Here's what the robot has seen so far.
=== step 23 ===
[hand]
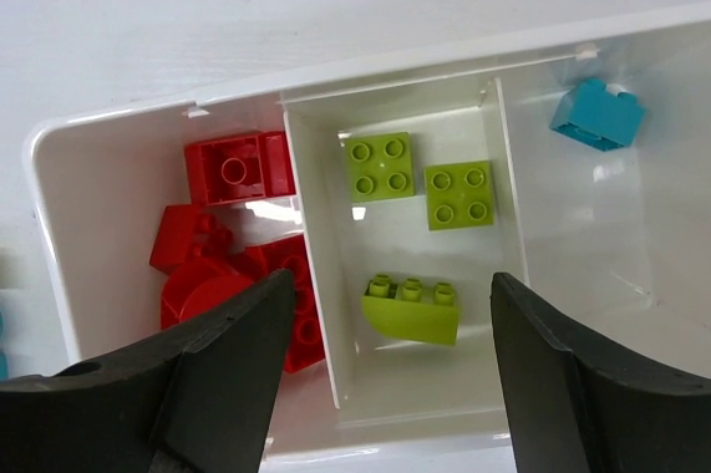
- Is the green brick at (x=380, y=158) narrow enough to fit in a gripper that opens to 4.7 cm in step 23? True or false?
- true
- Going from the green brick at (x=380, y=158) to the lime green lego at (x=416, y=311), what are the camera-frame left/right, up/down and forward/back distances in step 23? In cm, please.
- 1.7 cm to the right / 7.3 cm down / 0.5 cm back
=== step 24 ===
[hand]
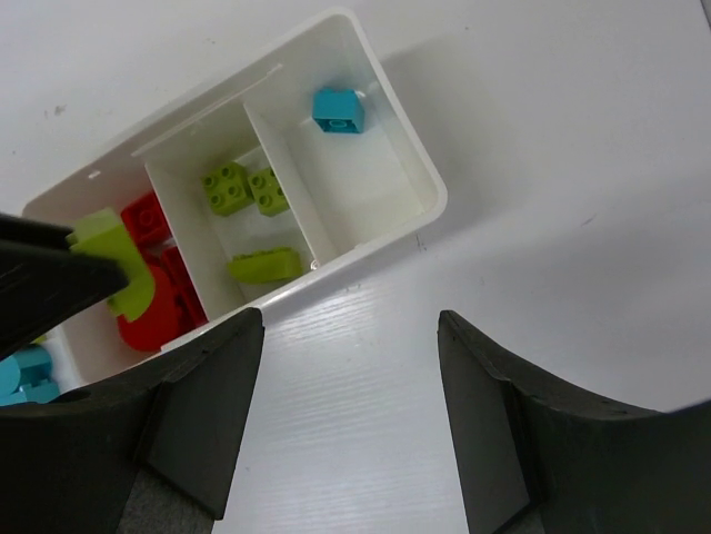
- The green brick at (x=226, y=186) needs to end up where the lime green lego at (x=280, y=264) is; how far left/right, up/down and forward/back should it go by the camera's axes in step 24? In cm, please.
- 4.8 cm to the right / 6.1 cm down / 2.4 cm back
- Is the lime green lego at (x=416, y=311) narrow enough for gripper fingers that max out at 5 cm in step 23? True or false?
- true
